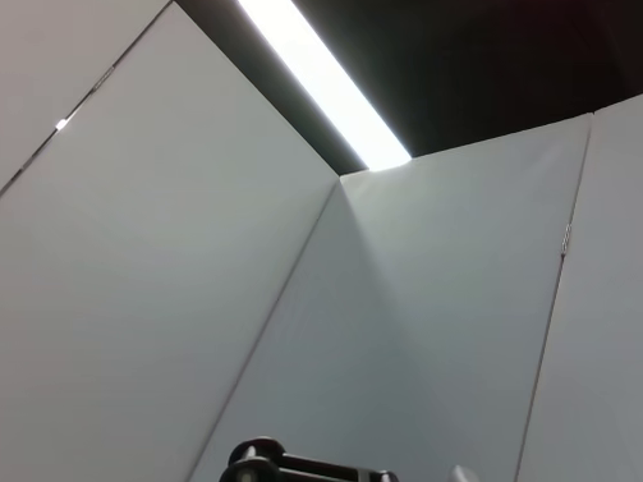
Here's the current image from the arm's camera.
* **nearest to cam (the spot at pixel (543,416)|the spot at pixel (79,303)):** The spot at pixel (543,416)
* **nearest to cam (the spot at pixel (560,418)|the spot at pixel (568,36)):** The spot at pixel (560,418)
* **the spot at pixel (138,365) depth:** 88.6 cm
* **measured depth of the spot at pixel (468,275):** 87.1 cm
